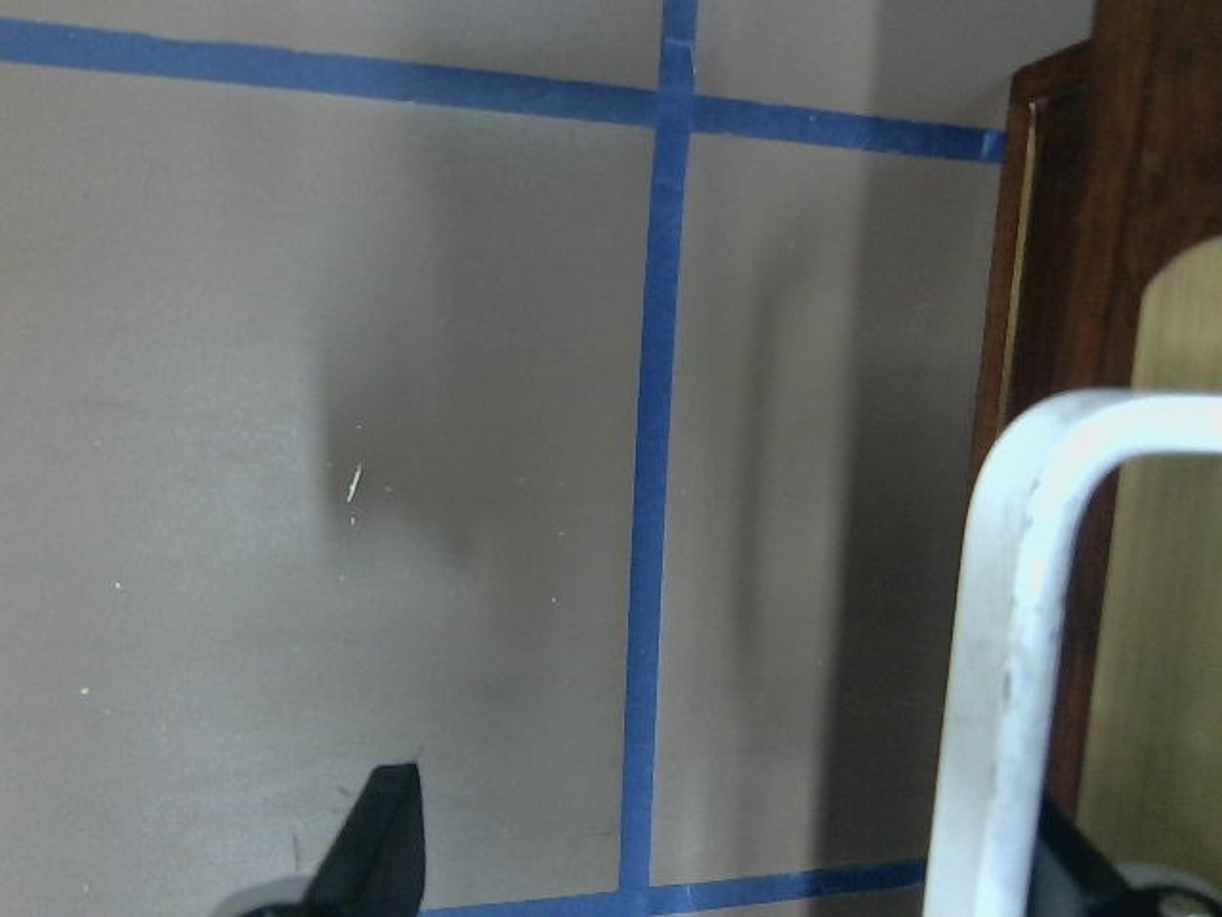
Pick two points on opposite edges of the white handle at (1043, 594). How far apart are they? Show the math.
Actual size ~ 8.3 cm
Endpoints: (926, 871), (1130, 391)
Apparent size = sqrt((1130 - 926)**2 + (871 - 391)**2) = 522 px
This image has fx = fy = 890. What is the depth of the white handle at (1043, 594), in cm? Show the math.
Depth = focal length * actual size / apparent size = 890 * 8.3 / 522 = 14.2 cm
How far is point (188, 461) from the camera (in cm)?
24.2
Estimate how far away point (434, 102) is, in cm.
23.7
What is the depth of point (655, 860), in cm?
30.2
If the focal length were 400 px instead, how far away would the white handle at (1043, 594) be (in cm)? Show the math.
Depth = focal length * actual size / apparent size = 400 * 8.3 / 522 = 6.4 cm
